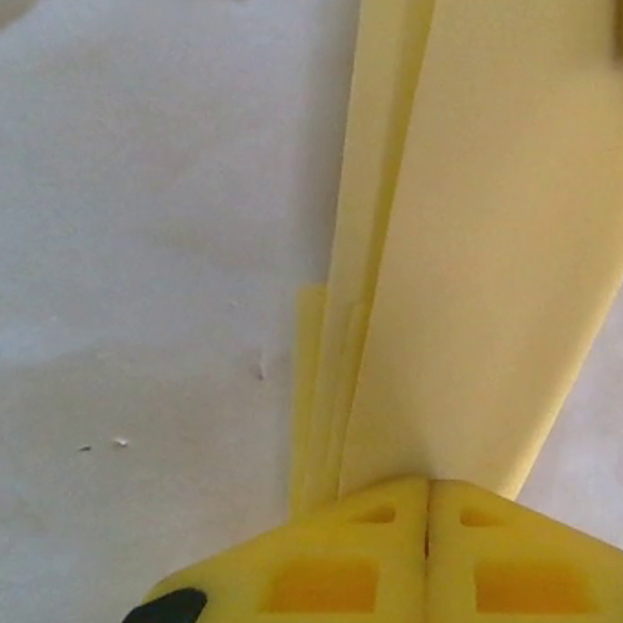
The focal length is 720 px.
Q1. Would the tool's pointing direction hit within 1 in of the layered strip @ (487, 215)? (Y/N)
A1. N

